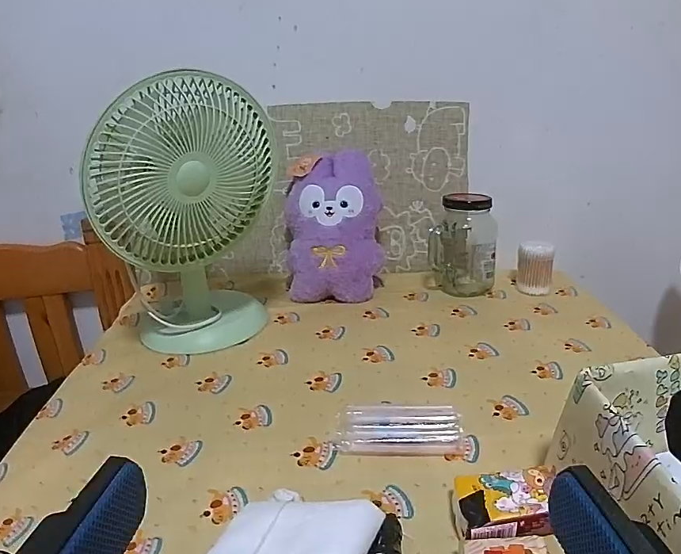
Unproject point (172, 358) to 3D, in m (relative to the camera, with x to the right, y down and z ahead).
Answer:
(-0.202, 0.095, 0.556)

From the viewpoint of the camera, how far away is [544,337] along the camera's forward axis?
56.0 cm

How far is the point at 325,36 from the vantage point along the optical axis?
69.2 centimetres

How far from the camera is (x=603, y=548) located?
75mm

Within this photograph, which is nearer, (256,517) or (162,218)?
(256,517)

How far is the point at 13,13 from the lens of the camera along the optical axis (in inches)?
24.60

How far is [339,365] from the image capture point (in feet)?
1.728

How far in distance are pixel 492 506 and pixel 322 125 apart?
0.608m

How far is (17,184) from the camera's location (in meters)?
0.721

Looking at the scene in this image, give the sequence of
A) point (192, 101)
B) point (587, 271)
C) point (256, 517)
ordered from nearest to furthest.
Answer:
point (256, 517), point (192, 101), point (587, 271)

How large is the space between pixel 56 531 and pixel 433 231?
700mm

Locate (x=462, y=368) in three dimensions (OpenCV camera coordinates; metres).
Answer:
(0.131, 0.096, 0.505)

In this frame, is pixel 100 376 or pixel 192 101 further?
pixel 100 376

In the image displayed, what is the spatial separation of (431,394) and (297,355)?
0.170 metres

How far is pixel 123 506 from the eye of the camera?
0.309 feet

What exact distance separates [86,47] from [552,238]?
0.861m

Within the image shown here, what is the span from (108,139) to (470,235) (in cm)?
48.7

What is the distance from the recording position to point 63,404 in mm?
457

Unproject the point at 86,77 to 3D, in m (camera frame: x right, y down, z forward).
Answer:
(-0.415, -0.338, 0.680)

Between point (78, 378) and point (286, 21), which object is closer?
point (78, 378)

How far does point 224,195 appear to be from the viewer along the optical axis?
1.676ft

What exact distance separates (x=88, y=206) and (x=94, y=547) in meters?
0.441

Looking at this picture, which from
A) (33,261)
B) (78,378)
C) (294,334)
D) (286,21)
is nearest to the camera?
(78,378)
